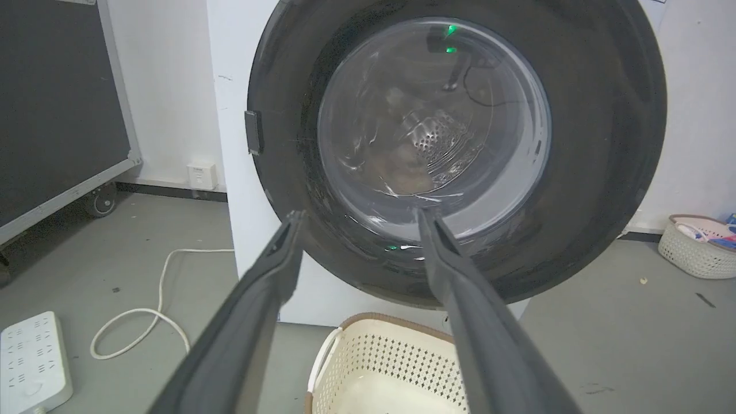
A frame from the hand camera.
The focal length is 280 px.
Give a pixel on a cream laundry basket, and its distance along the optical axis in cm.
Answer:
(390, 356), 56 centimeters
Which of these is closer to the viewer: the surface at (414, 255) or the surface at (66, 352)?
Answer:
the surface at (414, 255)
